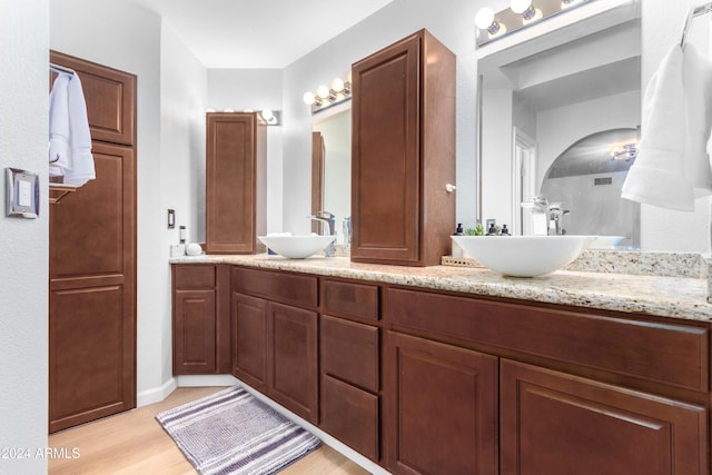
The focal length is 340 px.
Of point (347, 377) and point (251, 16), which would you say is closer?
point (347, 377)

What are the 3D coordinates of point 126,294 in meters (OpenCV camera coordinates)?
(-1.41, 0.35, 2.11)

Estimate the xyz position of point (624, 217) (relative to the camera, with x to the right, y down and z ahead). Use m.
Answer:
(1.07, -0.08, 1.37)

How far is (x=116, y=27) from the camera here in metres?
2.07

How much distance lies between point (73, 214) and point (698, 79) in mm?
2643

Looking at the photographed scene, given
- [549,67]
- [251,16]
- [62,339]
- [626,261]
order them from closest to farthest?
[626,261]
[549,67]
[62,339]
[251,16]

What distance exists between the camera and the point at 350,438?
1.48 meters

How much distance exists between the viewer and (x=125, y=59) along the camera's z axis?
210 centimetres

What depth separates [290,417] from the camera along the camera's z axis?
1959mm

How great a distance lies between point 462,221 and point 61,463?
2270 mm

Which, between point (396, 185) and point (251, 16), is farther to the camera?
point (251, 16)

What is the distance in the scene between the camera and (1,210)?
86 cm

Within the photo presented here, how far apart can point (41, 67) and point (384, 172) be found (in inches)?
51.7

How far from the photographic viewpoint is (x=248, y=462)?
5.25 feet

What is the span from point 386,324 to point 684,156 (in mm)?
1017

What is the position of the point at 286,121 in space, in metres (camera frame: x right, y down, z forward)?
(-0.60, -1.00, 2.99)

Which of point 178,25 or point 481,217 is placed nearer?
point 481,217

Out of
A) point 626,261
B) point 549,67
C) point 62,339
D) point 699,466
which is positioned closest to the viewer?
point 699,466

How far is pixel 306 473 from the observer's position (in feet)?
5.07

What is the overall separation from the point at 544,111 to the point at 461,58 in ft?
1.86

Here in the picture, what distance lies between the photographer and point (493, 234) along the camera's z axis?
1.66m

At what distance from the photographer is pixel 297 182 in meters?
2.86

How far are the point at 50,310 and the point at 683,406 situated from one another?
8.35 feet
